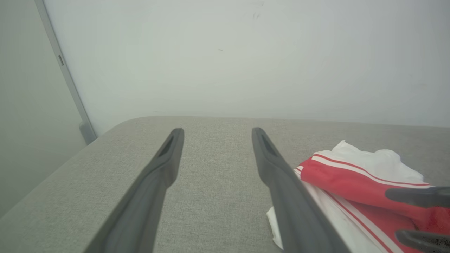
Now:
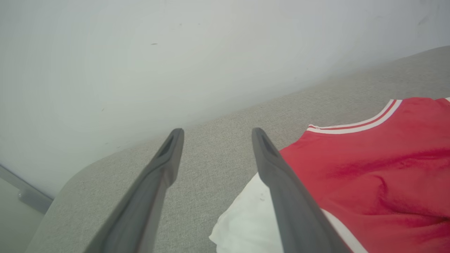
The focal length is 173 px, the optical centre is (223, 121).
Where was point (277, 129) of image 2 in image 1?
[288, 135]
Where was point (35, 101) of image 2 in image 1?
[125, 61]
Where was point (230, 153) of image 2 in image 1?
[246, 136]
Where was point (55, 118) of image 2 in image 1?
[132, 77]
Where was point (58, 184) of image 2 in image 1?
[107, 128]
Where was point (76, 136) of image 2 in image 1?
[138, 96]
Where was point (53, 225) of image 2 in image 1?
[110, 138]
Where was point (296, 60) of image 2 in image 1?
[328, 97]
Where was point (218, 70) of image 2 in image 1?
[260, 83]
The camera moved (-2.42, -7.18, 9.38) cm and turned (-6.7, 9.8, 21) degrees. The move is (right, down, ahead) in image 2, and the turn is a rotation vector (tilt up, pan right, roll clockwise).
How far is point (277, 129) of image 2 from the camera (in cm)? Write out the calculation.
Match in image 1: (288, 135)
Lens distortion: small
With the camera's turn undone = (288, 135) rotated by (6.7, -9.8, -21) degrees = (254, 97)
Parallax in y = 97 - 129 = -32 px
Pixels from centre = 97 - 121 = -24 px
Depth = (focal length * move down - pixels from centre * move ahead) / parallax = (173 * (-7.18) - (-24) * 9.38) / (-32) = (-1242.14 - (-225.12)) / (-32) = -1017.02 / (-32) = 31.8 cm
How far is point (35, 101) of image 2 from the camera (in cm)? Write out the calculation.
Match in image 1: (125, 61)
Lens distortion: too large to triangulate
Depth by eye: about 43.2 cm
